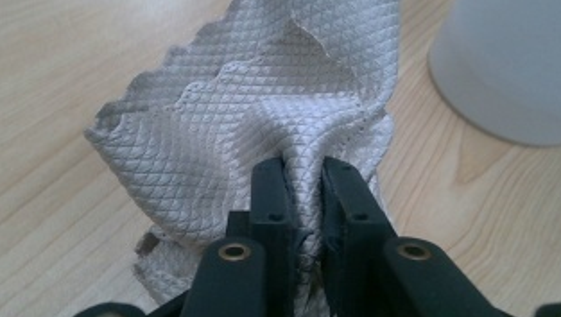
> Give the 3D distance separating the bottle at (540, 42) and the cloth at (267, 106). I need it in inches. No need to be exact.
The 3D distance between the bottle at (540, 42) and the cloth at (267, 106) comes to 4 in.
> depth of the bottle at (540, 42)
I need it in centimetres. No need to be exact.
The bottle at (540, 42) lies at roughly 14 cm from the camera.
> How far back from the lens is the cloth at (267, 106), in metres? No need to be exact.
From where the picture was taken, the cloth at (267, 106) is about 0.11 m away.
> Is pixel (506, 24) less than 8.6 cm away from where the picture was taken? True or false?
False.
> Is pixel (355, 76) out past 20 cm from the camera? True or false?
False.
